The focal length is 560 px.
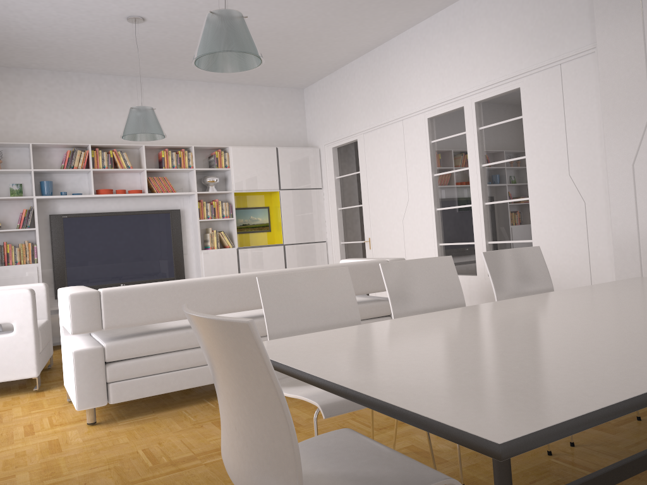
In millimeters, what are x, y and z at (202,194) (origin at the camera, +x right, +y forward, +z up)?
(-1743, 8071, 518)

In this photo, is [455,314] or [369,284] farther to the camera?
[369,284]

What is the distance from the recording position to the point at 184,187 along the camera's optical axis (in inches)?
315

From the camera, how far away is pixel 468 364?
145 centimetres

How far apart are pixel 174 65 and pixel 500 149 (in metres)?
4.40

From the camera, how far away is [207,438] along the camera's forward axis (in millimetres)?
3138

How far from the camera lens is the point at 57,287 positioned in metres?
7.05

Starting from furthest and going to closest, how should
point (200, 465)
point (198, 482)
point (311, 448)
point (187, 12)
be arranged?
point (187, 12) → point (200, 465) → point (198, 482) → point (311, 448)

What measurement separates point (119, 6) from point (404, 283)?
14.4 ft

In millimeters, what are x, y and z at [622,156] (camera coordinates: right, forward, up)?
(2336, 4373, 582)

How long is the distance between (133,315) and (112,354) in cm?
27

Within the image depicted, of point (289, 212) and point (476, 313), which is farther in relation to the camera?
point (289, 212)

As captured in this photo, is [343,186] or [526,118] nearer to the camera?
[526,118]

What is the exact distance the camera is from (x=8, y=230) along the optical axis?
6.64 m

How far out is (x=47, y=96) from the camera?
7247 mm

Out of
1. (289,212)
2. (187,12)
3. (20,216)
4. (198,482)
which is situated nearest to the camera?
(198,482)

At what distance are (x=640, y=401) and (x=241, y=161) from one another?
7.37 m

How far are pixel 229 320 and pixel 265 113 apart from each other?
7.91 m

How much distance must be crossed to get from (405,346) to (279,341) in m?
0.47

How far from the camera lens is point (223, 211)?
803 centimetres

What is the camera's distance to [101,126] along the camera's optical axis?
24.8 ft

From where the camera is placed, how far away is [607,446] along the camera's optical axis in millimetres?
2619

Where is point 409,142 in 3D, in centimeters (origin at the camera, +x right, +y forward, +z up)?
(106, 687, 108)
